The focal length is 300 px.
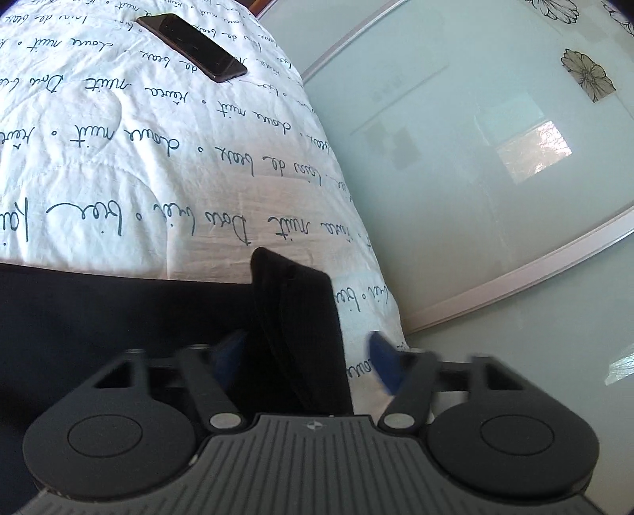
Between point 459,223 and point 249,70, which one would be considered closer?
point 249,70

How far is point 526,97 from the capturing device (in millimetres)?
381

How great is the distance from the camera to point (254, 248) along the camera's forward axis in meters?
0.213

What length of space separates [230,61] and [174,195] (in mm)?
239

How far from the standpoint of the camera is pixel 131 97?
0.591 ft

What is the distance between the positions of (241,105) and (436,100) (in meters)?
0.448

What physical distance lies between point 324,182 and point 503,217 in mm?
347

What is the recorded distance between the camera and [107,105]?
0.530ft

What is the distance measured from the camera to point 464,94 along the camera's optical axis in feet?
1.544

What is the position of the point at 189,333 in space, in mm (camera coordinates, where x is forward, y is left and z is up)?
(154, 70, -38)

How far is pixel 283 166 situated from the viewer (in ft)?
0.900

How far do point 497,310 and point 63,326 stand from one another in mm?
582

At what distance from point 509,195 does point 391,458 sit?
1.744 feet

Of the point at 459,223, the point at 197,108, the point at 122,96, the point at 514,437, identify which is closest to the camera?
the point at 514,437

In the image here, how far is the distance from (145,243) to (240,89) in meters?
0.225

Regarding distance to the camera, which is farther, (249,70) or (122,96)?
(249,70)

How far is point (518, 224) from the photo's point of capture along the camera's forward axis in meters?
0.422

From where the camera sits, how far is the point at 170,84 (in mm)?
215

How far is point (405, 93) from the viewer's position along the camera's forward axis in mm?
562

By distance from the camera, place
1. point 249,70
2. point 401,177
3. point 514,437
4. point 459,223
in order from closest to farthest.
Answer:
point 514,437 < point 249,70 < point 459,223 < point 401,177

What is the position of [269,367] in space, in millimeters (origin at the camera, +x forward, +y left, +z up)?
(178, 28, -65)

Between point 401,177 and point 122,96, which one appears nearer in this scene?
point 122,96

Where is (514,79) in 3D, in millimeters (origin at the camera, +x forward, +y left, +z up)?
(391, -393, 364)
